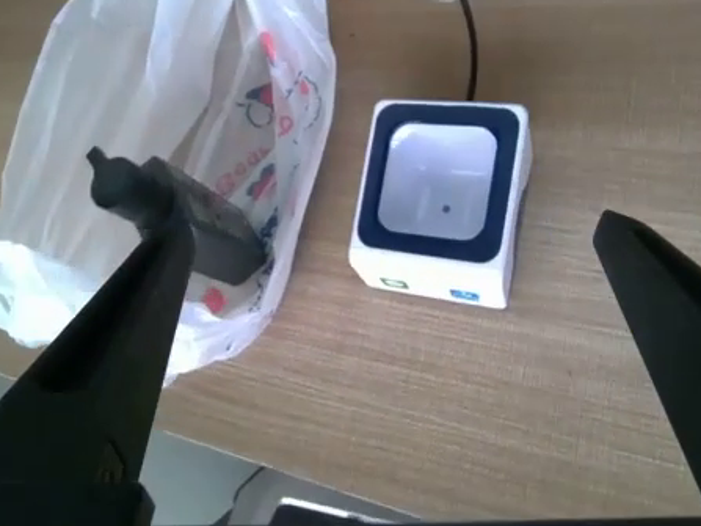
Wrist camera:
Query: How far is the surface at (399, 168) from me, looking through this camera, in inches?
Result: 12.7in
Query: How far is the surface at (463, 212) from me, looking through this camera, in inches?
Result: 12.0in
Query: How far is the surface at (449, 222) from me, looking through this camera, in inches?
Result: 12.1in
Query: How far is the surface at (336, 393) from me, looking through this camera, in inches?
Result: 14.4in
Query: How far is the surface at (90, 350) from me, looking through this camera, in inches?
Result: 3.3in
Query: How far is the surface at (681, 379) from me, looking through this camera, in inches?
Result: 3.5in
